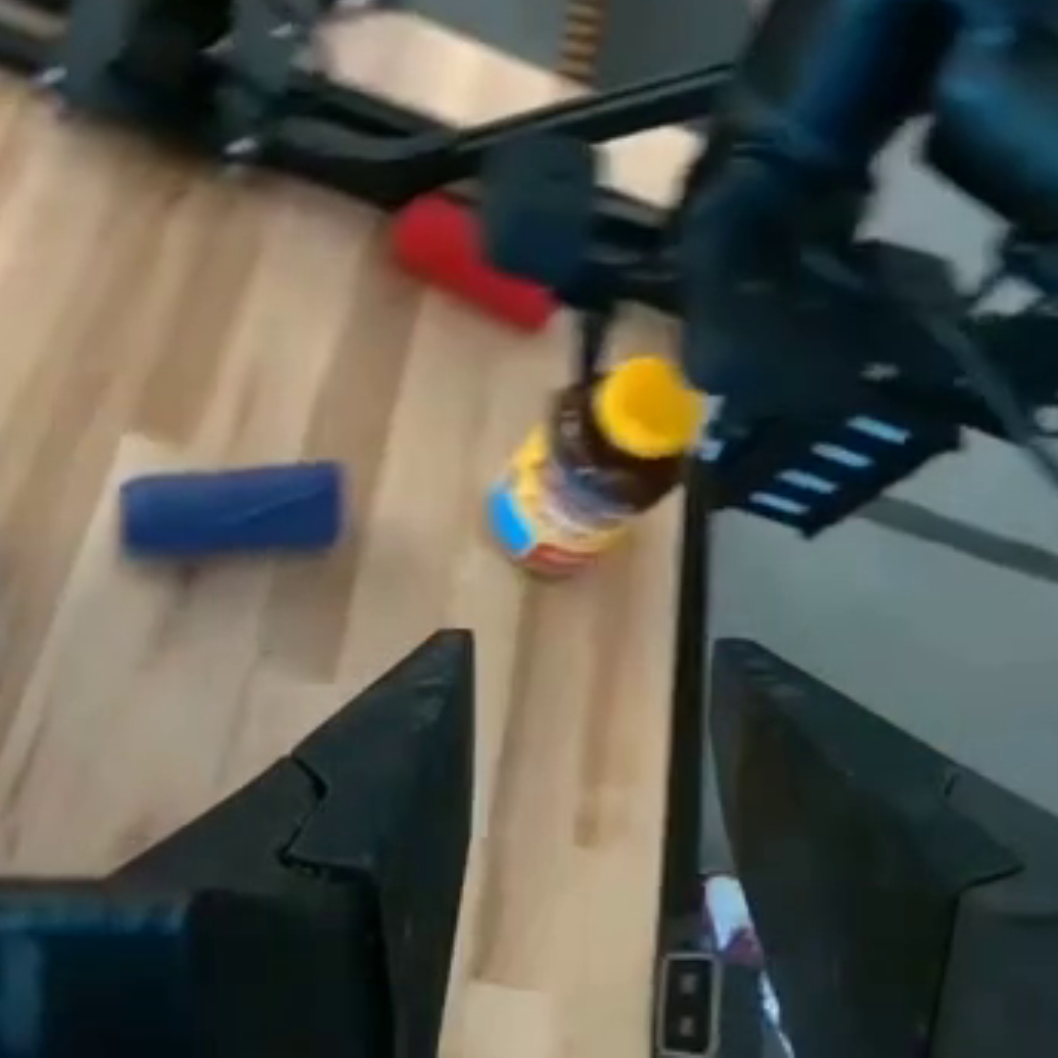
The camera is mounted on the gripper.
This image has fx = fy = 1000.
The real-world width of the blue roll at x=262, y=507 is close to 3.8 cm.
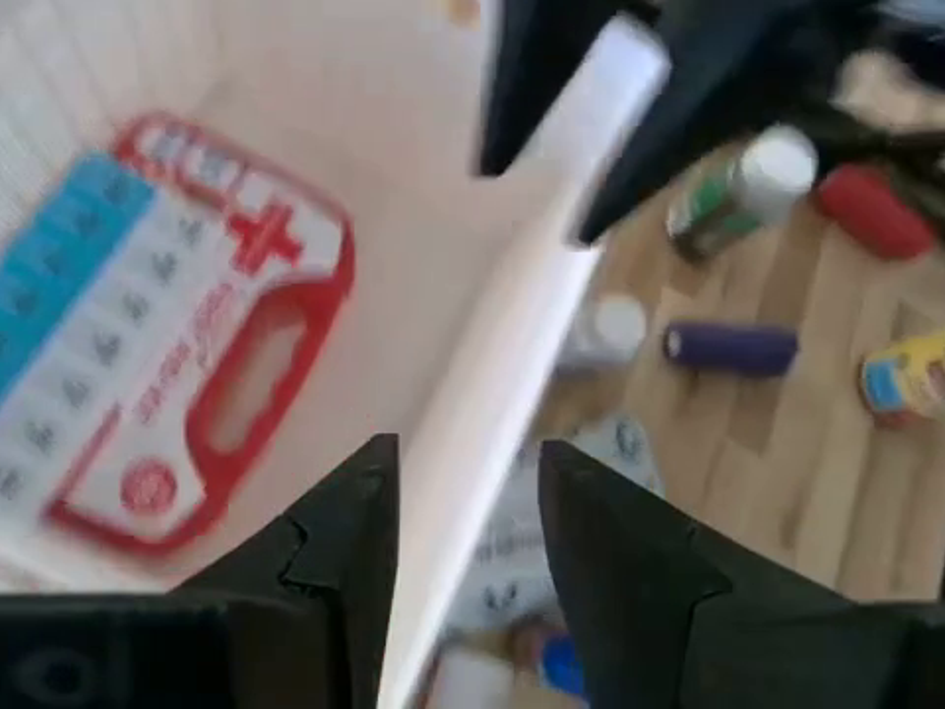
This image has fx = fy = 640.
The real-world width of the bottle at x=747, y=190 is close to 5.9 cm.
